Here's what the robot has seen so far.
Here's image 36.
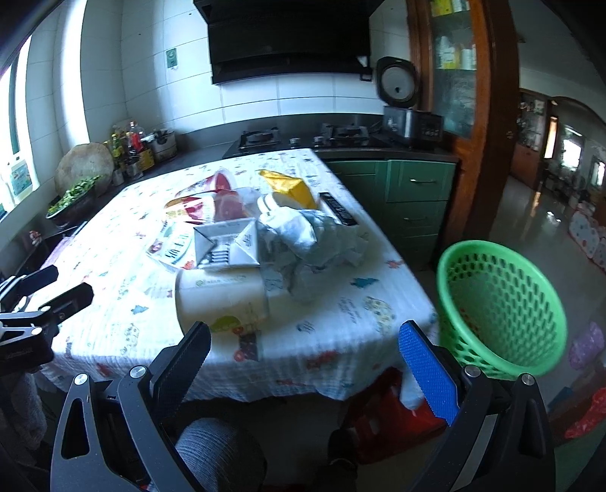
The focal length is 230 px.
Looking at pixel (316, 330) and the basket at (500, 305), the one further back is the basket at (500, 305).
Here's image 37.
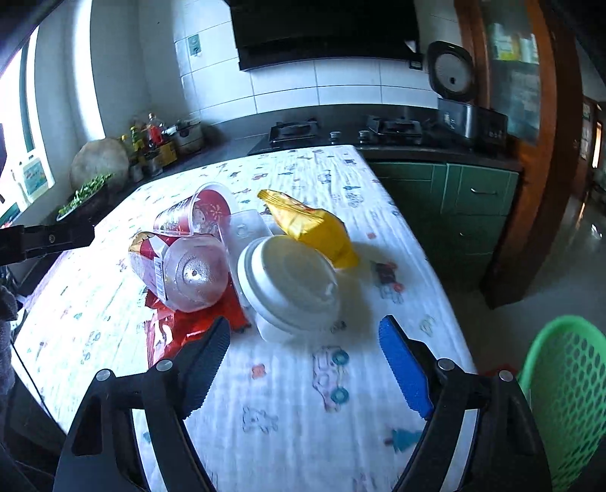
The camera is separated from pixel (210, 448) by 4.6 inches.
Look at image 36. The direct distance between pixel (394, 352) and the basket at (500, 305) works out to 13.0 inches.
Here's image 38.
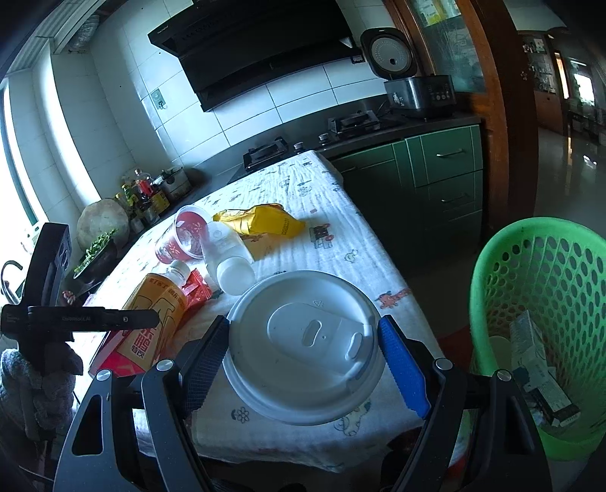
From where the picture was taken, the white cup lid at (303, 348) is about 4.2 inches away.
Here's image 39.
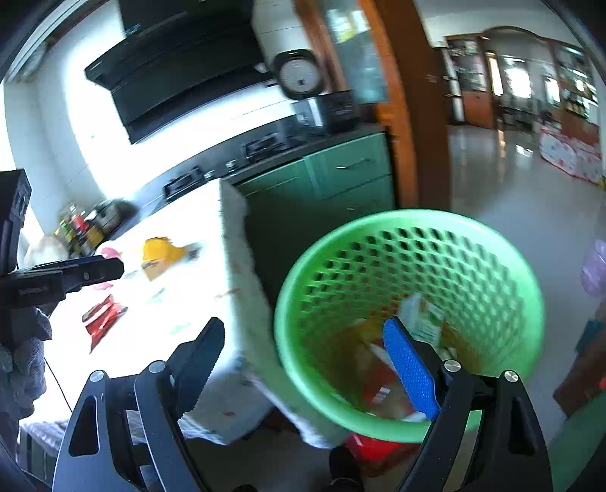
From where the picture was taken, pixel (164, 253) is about 13.3 inches away.
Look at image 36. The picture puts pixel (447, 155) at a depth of 35.3 inches.
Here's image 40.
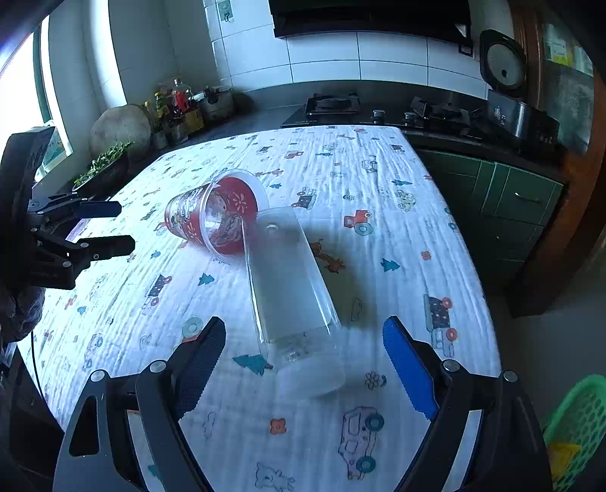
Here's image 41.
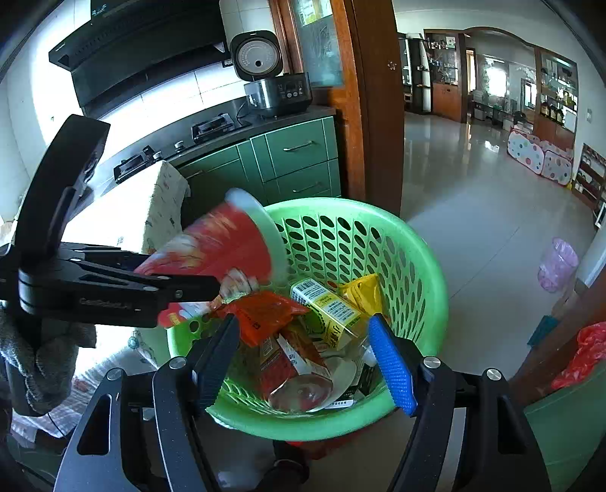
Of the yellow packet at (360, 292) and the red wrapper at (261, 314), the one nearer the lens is the red wrapper.
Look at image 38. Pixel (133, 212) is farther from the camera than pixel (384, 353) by 34.9 inches.
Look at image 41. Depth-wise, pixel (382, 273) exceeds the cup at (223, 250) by 5.0 inches.
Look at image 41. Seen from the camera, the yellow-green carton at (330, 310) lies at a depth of 11.5 inches.
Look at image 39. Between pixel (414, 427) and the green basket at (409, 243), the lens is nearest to pixel (414, 427).
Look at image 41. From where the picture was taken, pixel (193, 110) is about 41.0 inches away.
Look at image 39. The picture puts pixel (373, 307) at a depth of 14.6 inches.
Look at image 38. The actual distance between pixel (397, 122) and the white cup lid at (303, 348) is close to 40.1 inches.
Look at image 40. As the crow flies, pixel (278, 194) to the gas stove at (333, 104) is 25.3 inches.
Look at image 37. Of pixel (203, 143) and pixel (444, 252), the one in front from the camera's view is pixel (444, 252).
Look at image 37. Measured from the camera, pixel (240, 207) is 15.4 inches away.
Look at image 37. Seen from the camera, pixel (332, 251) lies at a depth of 8.5 inches.
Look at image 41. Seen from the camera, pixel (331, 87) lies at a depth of 33.8 inches.
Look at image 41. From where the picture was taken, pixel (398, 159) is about 41.3 inches away.
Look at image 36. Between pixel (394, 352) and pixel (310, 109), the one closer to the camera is pixel (394, 352).
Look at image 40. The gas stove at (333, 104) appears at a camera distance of 28.7 inches.
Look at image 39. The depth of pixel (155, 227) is 23.4 inches.
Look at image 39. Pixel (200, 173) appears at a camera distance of 39.7 inches.
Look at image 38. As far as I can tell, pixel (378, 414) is 4.4 inches from the camera.
